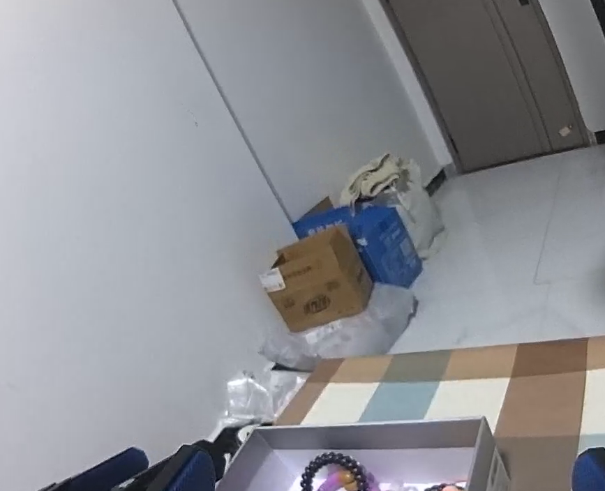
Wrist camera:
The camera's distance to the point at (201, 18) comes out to 1.39 metres.
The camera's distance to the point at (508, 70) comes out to 2.05 metres.
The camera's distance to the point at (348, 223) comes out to 1.37 metres.
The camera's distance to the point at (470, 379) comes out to 0.32 metres.
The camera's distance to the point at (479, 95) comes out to 2.22 metres.
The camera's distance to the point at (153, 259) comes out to 1.12 metres.
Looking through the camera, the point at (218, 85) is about 1.40 metres away.
